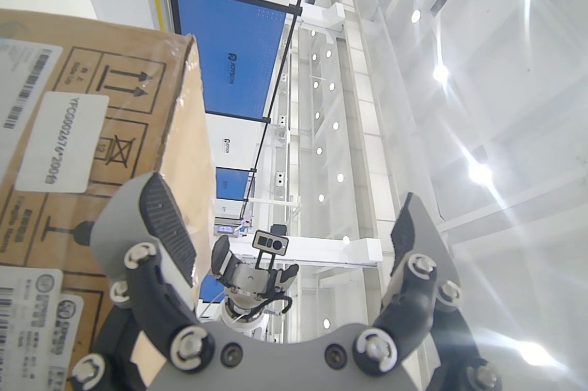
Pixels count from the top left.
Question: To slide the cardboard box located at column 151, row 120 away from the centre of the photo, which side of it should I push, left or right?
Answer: Right

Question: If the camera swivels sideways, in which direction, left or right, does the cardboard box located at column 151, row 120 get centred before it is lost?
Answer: Left

